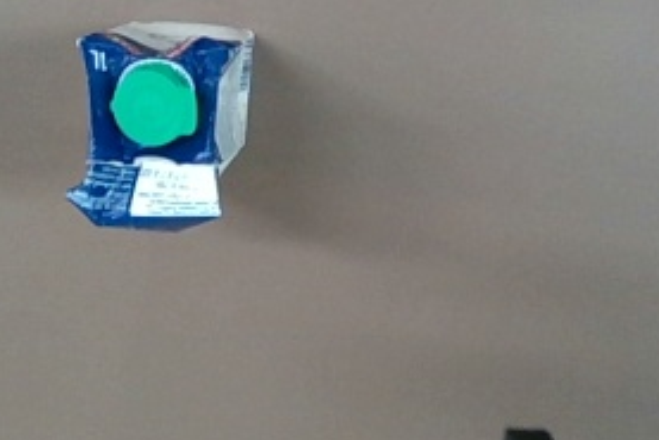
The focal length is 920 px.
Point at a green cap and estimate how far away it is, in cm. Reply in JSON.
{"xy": [155, 105], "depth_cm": 35.7}
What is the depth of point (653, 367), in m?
0.587
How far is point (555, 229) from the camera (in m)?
0.573
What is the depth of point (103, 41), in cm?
37.0
